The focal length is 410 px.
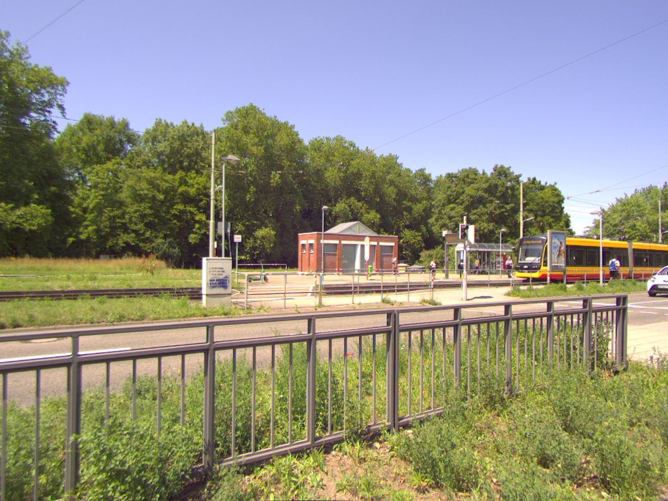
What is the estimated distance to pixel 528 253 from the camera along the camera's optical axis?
104 feet

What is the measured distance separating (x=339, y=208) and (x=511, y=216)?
26124 mm

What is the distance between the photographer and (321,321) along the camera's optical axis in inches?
395

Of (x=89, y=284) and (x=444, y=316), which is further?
(x=89, y=284)

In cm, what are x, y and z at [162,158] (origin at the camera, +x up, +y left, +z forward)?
(1345, 2598, 6091)

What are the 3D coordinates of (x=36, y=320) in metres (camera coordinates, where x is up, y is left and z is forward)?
(-1.47, 6.44, 8.53)

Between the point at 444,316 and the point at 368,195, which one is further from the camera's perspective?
the point at 368,195

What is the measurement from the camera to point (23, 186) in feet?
119

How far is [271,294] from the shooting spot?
1488 cm

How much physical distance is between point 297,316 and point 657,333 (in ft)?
25.3

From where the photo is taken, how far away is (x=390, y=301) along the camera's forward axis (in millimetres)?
14098

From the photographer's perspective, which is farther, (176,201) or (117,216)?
(176,201)

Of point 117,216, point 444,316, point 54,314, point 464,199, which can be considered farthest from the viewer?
point 464,199

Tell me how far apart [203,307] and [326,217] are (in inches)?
2647

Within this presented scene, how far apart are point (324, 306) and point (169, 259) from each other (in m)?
39.5

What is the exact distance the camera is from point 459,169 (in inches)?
2738

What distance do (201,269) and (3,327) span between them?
454 centimetres

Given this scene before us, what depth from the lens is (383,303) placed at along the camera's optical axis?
1380 cm

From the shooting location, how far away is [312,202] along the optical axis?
66.2 metres

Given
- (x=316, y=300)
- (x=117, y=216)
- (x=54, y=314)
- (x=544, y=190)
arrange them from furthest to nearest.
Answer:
(x=544, y=190)
(x=117, y=216)
(x=316, y=300)
(x=54, y=314)

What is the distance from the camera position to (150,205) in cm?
4831

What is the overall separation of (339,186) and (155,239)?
37.0 m

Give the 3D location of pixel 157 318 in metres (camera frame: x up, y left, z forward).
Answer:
(-1.60, 4.31, 9.76)
